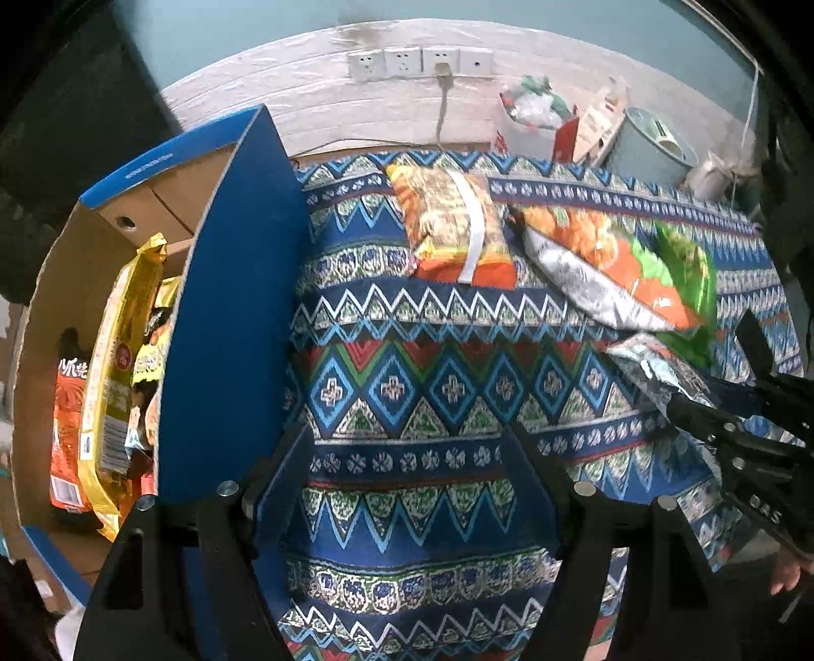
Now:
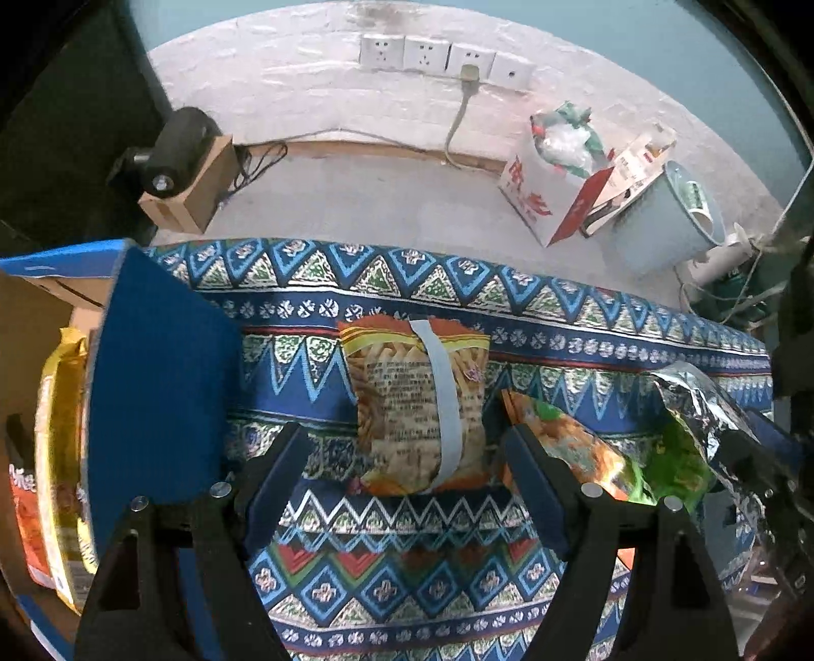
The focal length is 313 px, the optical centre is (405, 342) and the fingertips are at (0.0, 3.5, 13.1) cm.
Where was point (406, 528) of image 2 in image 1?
[460, 318]
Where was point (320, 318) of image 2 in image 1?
[370, 185]
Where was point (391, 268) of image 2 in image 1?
[412, 157]
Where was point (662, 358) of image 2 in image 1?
[653, 207]
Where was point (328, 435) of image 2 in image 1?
[386, 246]
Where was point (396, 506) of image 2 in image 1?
[447, 298]
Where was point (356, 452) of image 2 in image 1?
[409, 254]
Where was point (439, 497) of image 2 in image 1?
[481, 291]
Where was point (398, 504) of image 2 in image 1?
[449, 296]
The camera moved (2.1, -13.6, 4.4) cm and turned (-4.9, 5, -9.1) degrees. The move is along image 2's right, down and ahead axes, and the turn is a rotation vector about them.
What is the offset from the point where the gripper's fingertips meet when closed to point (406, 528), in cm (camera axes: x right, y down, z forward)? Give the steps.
Match in image 1: (460, 318)
Lens distortion: too large to triangulate
Depth by eye ≈ 15.8 cm
Right of the camera ≈ 0.1 cm
Down from the camera ≈ 10.7 cm
From the fingertips = (right, down, depth) - fingertips = (0.1, 10.7, 15.8) - (0.0, 3.5, 13.1) = (0.1, 7.2, 2.7) cm
Would the fingertips close on that exact spot? no
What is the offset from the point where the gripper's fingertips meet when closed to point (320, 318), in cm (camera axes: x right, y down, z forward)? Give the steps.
Match in image 1: (370, 185)
Lens distortion: too large to triangulate
Depth by eye ≈ 17.1 cm
Right of the camera ≈ -4.8 cm
Down from the camera ≈ -1.4 cm
From the fingertips = (right, down, depth) - fingertips = (-4.8, -1.4, 17.1) - (0.0, 3.5, 13.1) = (-4.8, -4.9, 4.0) cm
Would the fingertips close on that exact spot? no
